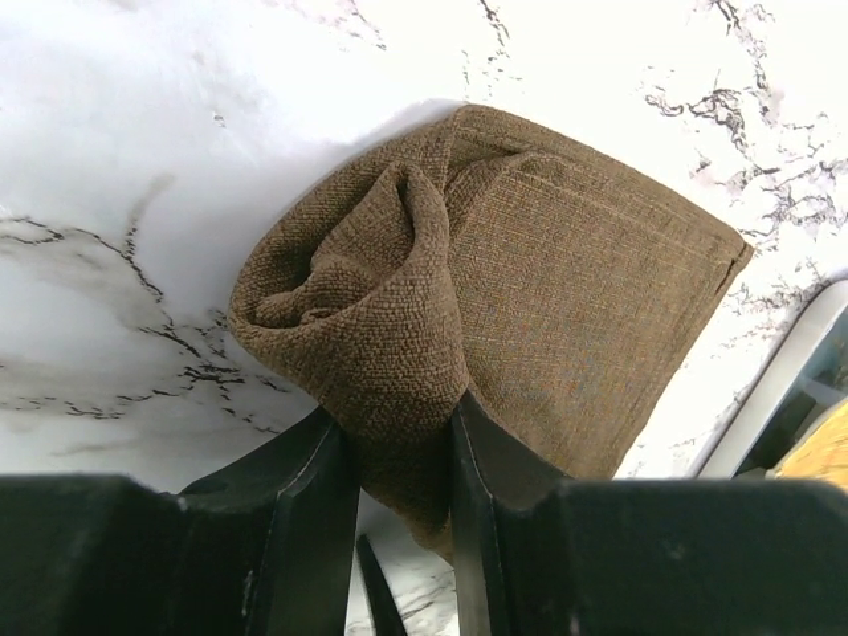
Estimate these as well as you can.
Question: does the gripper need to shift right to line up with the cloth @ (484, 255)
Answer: yes

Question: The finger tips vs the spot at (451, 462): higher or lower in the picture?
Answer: The finger tips are higher in the picture.

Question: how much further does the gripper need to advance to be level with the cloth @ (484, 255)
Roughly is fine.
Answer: Roughly 3 cm ahead of the tips.

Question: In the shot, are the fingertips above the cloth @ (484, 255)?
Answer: No.

